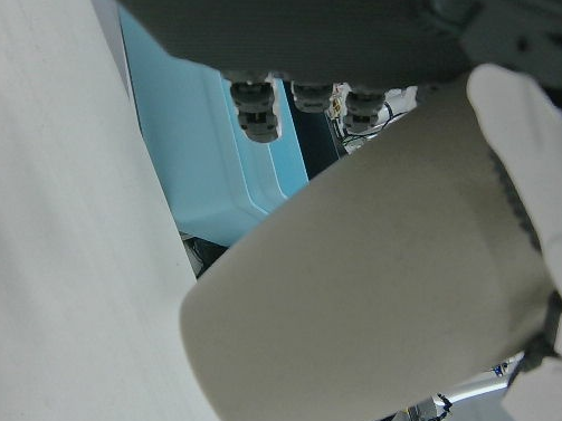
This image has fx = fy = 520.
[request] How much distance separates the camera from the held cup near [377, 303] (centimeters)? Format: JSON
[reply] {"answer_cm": 11.1}
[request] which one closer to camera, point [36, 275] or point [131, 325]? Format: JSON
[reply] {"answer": "point [36, 275]"}
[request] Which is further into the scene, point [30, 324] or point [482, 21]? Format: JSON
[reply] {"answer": "point [30, 324]"}
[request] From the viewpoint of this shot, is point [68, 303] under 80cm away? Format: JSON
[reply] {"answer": true}
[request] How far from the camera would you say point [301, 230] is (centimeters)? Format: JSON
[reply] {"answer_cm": 12.0}
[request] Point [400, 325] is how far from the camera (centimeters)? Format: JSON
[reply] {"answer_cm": 11.0}
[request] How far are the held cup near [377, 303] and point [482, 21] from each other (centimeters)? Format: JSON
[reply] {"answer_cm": 6.2}
